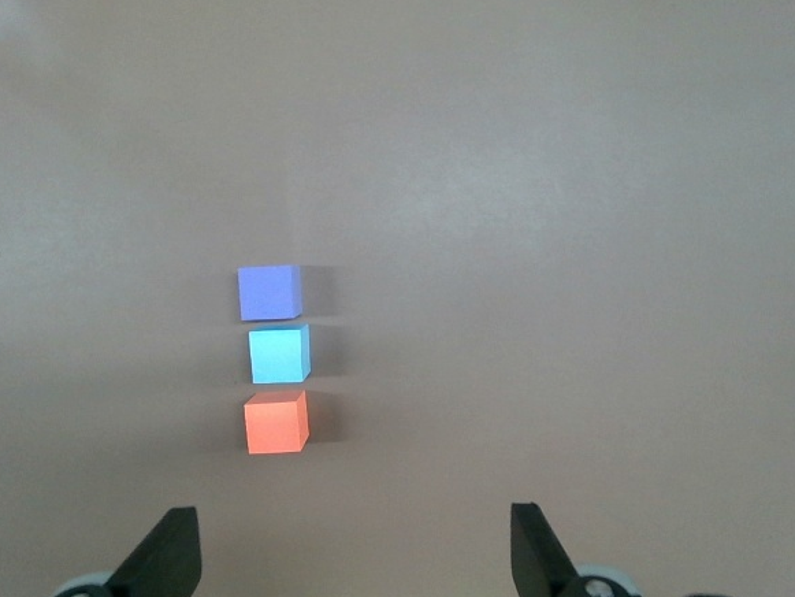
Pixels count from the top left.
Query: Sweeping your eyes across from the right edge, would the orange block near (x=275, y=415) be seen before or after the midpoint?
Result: After
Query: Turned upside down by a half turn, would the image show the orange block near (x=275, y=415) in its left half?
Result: No
